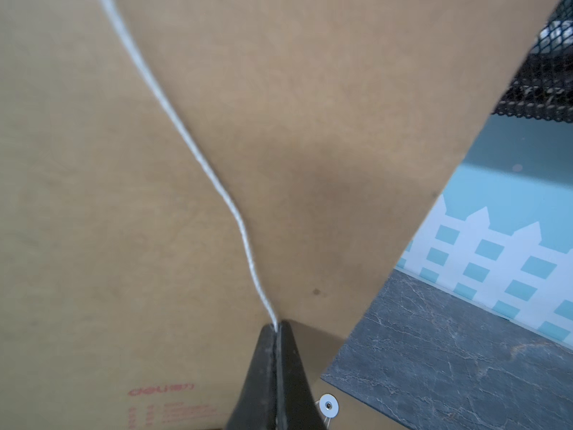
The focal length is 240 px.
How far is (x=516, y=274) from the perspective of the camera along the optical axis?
414 mm

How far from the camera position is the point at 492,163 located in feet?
1.209

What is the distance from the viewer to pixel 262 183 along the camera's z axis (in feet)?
0.202

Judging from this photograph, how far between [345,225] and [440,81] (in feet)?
0.128

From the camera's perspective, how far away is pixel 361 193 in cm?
6.7

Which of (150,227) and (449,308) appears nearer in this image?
(150,227)

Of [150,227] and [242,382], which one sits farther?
[242,382]

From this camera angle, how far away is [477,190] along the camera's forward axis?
39.4 centimetres

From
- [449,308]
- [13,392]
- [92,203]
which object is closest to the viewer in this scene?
[92,203]

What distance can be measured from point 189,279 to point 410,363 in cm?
40.8

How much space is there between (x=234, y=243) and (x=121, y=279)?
3.5 centimetres

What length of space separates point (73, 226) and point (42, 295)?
2.6cm

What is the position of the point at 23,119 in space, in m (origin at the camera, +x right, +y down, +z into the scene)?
(-0.052, -0.018, 0.045)

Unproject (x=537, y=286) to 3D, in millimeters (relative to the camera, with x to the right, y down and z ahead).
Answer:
(396, 105, 405)

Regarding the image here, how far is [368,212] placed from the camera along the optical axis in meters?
0.071

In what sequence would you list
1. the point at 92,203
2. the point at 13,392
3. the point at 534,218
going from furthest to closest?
the point at 534,218 → the point at 13,392 → the point at 92,203

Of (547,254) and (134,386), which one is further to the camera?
(547,254)

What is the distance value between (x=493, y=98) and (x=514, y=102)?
20.4cm

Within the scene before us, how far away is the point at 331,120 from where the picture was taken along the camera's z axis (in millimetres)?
56

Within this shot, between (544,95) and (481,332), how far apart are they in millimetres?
357

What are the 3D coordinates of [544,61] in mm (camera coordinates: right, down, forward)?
(193, -107, 187)

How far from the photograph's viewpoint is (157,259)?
6.8cm

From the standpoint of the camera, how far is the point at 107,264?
0.215ft
